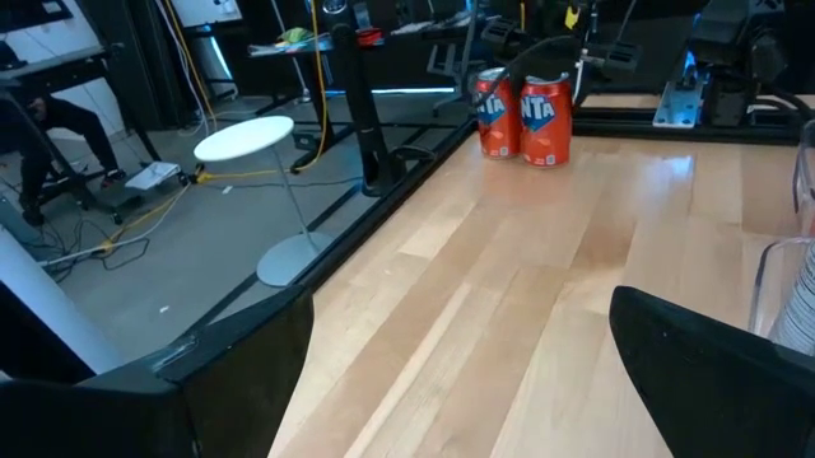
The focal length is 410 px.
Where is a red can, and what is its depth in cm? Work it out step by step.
Position in the image: (544, 94)
Opposite edges: (522, 120), (571, 120)
Apparent size = 571 - 522 = 49 px
Physical size ~ 6.4 cm
Depth = focal length * physical size / apparent size = 410 * 6.4 / 49 = 53.6 cm
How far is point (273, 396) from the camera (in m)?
0.086
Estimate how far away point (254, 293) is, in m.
2.026
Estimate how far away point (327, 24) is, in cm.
232.2
